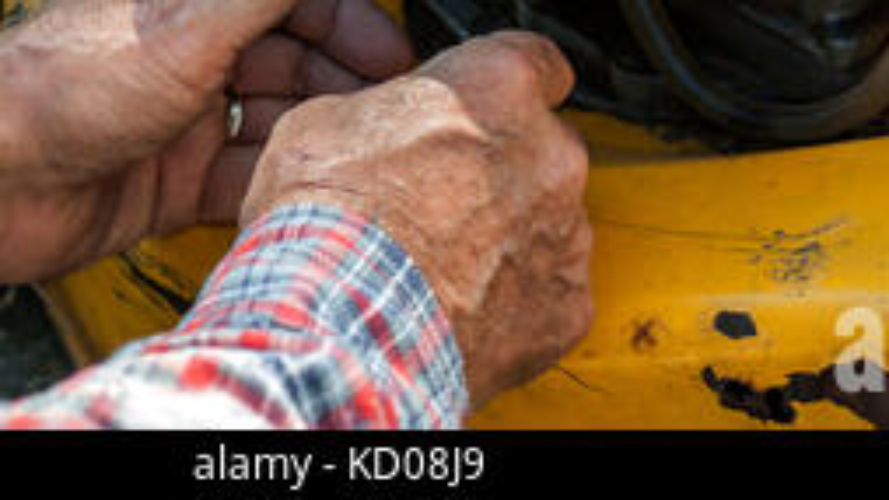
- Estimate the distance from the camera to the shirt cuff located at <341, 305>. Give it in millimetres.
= 1108
